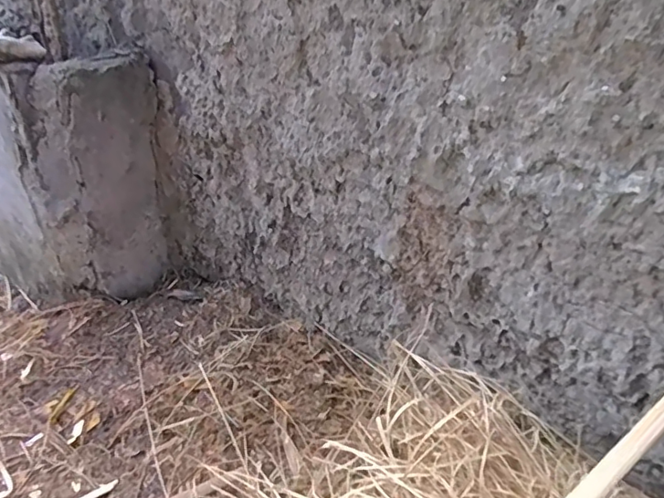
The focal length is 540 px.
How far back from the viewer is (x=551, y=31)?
729 millimetres

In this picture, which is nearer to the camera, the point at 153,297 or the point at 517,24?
the point at 517,24

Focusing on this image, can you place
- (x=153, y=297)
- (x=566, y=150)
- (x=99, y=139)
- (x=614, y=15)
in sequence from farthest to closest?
(x=153, y=297) → (x=99, y=139) → (x=566, y=150) → (x=614, y=15)

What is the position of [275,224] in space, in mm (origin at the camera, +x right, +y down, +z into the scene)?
(-122, -51, 1145)

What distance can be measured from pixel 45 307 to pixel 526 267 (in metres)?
1.093

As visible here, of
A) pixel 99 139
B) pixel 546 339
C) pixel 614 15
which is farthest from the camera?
pixel 99 139

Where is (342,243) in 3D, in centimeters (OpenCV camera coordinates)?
(2.0, -1.1, 108.2)

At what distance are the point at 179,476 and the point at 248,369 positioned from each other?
255 millimetres

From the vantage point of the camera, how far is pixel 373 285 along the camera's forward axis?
1074 mm

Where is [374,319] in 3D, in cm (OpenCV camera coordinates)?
(8.4, 14.5, 110.6)

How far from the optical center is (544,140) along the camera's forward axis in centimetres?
78.3

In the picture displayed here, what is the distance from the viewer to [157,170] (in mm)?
1236

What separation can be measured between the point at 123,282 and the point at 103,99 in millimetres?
423

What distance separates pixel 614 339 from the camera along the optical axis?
0.855m

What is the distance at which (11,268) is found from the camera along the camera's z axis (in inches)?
54.38

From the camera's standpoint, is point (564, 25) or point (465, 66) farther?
point (465, 66)

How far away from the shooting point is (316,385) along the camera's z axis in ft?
3.675

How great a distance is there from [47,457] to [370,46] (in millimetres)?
941

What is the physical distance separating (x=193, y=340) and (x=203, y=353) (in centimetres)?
4.0

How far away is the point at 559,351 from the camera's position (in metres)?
0.904

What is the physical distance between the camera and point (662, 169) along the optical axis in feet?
2.356

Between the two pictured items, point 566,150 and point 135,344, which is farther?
point 135,344

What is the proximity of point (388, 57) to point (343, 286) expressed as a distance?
1.515 ft
